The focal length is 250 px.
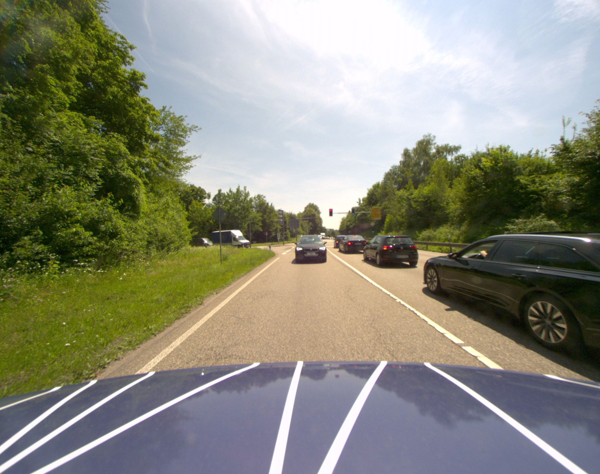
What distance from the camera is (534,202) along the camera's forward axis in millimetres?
16117

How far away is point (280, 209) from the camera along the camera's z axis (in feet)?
135

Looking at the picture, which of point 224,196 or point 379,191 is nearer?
point 379,191

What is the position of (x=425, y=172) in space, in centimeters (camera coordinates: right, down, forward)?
(2521, -1282, 4959)

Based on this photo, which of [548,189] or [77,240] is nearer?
[77,240]

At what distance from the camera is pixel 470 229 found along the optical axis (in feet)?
72.1

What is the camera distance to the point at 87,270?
814cm

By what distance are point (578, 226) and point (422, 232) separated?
17.6 m

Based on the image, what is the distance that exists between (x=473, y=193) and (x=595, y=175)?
8.94m

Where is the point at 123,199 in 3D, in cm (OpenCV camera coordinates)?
(-743, -158, 1044)

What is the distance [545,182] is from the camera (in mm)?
16001

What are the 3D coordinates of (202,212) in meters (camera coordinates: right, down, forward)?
(-25.42, -6.37, 64.89)

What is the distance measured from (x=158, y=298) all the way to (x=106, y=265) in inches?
124

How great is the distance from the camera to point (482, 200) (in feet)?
61.8

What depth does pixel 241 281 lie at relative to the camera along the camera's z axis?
9.04 meters

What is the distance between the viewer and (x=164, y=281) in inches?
354

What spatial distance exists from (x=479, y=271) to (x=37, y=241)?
10.8 metres

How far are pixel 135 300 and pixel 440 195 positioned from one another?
32761mm

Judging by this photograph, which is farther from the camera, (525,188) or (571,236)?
(525,188)

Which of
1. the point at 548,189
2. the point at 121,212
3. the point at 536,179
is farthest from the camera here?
the point at 536,179

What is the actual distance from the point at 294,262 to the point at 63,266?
10.5 meters

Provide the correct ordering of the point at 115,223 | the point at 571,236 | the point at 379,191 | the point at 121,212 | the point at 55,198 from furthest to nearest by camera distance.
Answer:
the point at 379,191, the point at 571,236, the point at 121,212, the point at 115,223, the point at 55,198

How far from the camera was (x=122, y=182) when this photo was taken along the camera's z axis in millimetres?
10261
